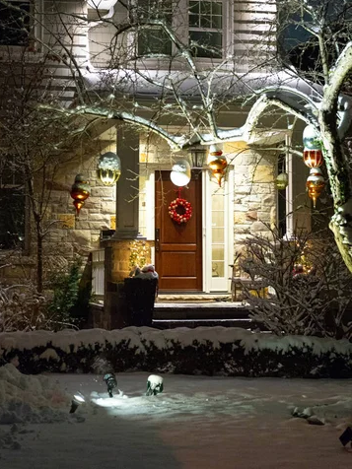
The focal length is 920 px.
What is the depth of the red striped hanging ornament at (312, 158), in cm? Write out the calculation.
Endpoints: (303, 159), (322, 159)
Physical size ≈ 26.1 cm
Size in pixels = 322 - 303 = 19 px
Depth = focal length · physical size / size in pixels = 920 · 26.1 / 19 = 1263.8 cm
